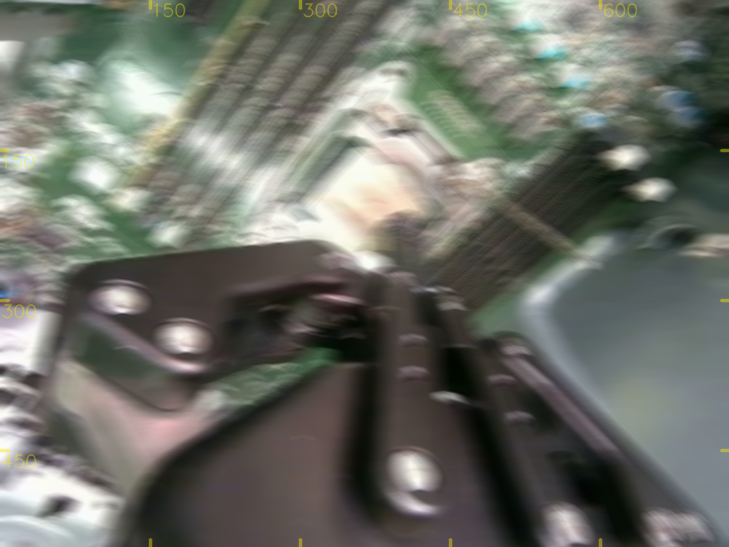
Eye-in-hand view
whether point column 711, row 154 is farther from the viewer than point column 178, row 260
yes

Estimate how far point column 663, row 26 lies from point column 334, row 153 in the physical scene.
133 millimetres

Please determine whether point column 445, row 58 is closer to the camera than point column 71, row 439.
no

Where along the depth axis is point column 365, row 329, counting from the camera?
105 millimetres

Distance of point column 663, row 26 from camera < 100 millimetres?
no

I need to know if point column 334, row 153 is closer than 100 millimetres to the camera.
no

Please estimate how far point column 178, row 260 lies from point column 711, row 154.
214 millimetres

